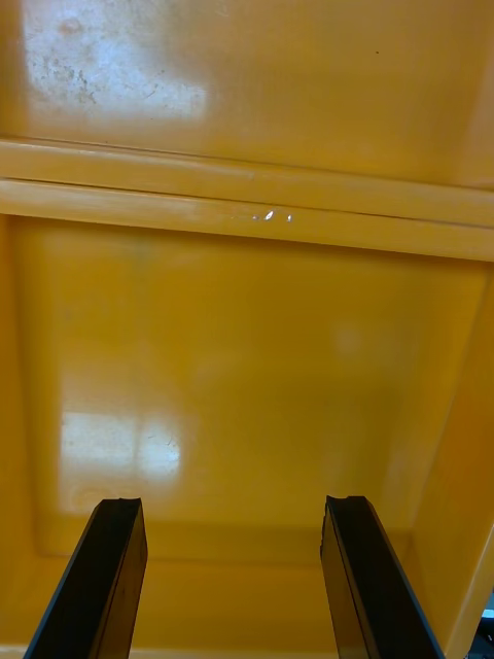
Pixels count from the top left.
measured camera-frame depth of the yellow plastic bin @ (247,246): 10in
